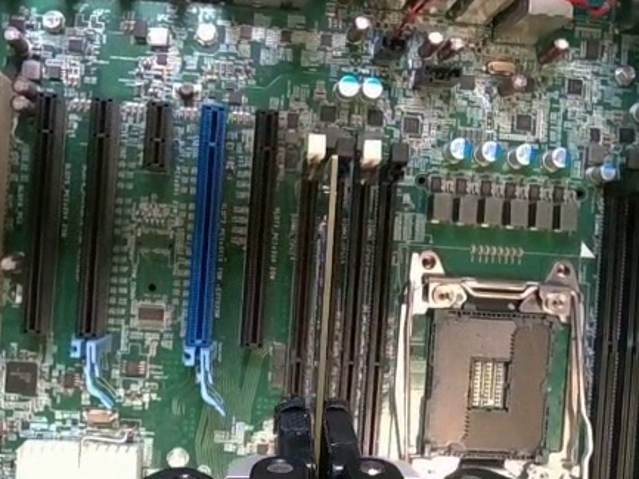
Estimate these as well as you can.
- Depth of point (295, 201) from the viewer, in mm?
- ~228 mm
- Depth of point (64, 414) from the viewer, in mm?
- ~212 mm
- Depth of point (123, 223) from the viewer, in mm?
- ~218 mm
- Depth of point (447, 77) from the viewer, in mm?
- ~230 mm
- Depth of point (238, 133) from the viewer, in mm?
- ~226 mm
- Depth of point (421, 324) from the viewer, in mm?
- ~233 mm
